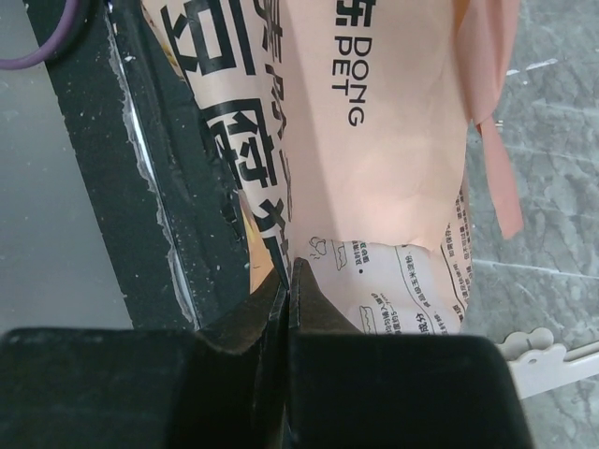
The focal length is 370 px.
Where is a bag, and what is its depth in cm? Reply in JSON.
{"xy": [348, 98], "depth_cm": 13.7}
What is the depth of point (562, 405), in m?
0.263
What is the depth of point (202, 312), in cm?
28.1
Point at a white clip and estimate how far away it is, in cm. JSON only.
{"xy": [541, 364], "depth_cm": 24.7}
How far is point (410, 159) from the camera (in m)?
0.149
